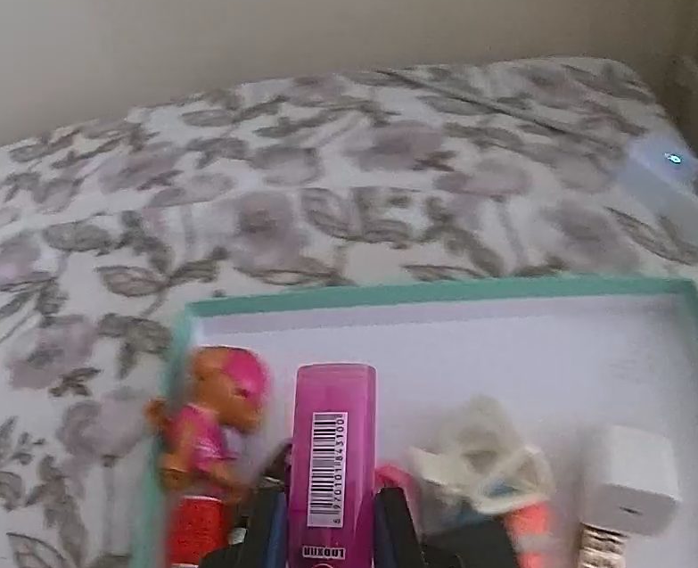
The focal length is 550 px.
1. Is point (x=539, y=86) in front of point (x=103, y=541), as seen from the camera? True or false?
False.
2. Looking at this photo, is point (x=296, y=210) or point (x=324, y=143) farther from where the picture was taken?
That's point (x=324, y=143).
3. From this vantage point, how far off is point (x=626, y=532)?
Estimated at 0.201 meters.
